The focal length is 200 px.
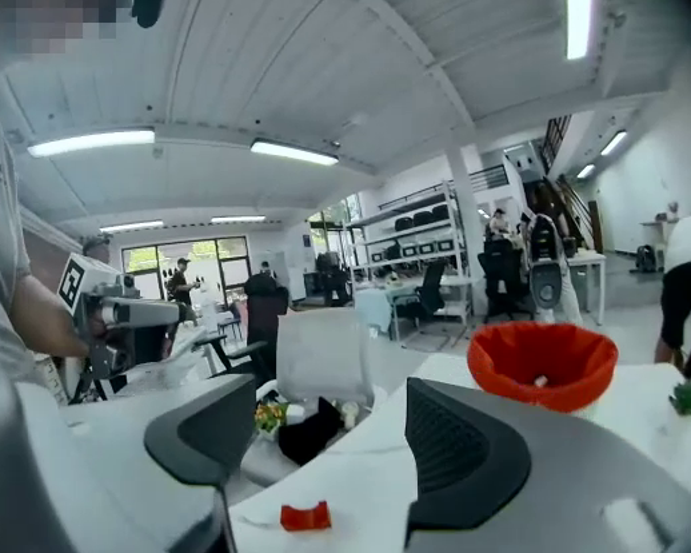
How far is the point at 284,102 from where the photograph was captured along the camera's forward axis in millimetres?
1665

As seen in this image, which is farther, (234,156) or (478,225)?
(478,225)

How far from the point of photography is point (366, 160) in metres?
3.365

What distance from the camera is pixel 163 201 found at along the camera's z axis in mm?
2609

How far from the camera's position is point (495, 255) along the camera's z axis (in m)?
2.116

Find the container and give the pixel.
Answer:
(542,363)

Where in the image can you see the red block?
[307, 518]

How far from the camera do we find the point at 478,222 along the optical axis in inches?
106.38

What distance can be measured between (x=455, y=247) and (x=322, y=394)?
2.449 m

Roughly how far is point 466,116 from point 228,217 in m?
4.478

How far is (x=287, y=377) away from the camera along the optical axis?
86.2cm

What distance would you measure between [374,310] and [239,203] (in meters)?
3.334

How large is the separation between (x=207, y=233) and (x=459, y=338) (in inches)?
219.45

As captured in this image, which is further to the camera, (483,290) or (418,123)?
(483,290)

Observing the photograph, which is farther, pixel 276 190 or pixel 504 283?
pixel 276 190

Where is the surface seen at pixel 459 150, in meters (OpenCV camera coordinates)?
(1.790, -1.937, 2.638)

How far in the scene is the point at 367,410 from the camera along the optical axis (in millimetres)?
776

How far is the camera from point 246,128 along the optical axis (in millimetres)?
1891

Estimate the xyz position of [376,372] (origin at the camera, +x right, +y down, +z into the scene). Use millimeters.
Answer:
(323, 946, 1885)
